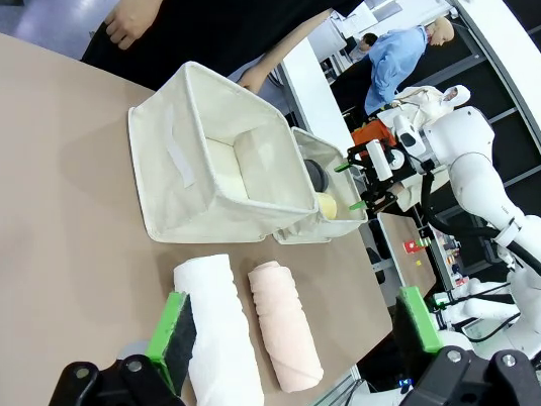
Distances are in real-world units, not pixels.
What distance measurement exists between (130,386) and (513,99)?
4.15 metres

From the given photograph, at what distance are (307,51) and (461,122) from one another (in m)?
1.33

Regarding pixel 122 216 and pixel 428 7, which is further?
pixel 428 7

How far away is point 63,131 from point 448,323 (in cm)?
206.3

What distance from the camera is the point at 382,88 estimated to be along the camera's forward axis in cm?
213.7

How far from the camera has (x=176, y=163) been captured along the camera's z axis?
0.47 m

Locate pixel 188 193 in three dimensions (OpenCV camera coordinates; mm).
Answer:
(-102, -12, 452)

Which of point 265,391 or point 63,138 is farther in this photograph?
point 265,391

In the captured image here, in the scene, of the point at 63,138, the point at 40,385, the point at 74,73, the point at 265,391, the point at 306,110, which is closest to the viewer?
the point at 40,385

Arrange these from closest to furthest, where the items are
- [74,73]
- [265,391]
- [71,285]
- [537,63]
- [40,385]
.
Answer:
[40,385] → [71,285] → [74,73] → [265,391] → [537,63]

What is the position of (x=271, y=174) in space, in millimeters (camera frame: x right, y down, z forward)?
(2, -54, 692)

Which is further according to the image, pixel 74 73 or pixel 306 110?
pixel 306 110

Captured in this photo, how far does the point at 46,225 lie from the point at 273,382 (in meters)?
0.41

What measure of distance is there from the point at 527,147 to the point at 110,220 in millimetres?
3931

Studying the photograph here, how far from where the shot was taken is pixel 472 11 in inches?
127.52

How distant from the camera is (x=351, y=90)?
236.8 cm

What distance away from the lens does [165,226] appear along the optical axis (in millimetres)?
470

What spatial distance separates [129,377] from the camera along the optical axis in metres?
0.09

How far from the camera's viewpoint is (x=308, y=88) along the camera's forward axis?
58.58 inches

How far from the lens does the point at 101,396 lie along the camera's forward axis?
87 mm

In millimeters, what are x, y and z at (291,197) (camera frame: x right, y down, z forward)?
(39, -10, 670)

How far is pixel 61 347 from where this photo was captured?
0.30 metres

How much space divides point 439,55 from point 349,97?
2054mm
